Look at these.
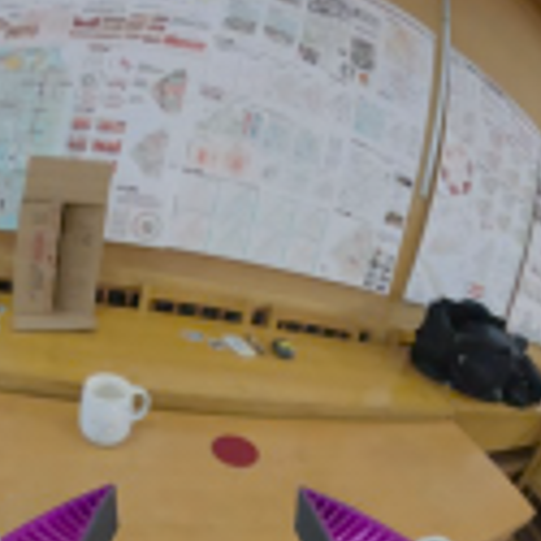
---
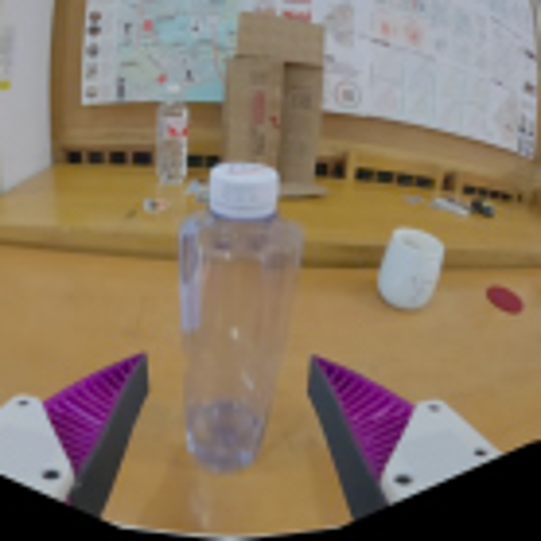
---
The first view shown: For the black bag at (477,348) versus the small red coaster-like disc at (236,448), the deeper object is the black bag.
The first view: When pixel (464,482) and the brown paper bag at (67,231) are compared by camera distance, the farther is the brown paper bag at (67,231).
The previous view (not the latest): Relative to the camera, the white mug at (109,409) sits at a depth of 0.521 m.
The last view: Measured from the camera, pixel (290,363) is 0.370 m away.
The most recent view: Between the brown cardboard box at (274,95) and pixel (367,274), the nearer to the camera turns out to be pixel (367,274).
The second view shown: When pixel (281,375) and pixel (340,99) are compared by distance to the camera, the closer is pixel (281,375).
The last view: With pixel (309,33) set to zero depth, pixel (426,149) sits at 0.350 m.
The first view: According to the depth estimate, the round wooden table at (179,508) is 0.461 m from the camera.
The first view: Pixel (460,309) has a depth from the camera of 1.218 m.
